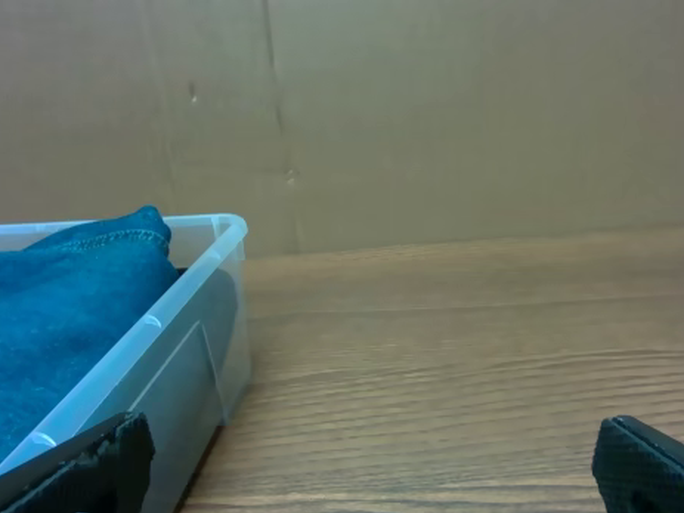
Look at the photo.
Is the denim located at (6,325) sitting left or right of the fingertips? Left
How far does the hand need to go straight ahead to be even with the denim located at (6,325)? 0.140 m
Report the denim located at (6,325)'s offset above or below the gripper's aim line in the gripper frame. Down 0.062 m
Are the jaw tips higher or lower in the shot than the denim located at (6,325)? Lower
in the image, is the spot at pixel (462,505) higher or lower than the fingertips Lower
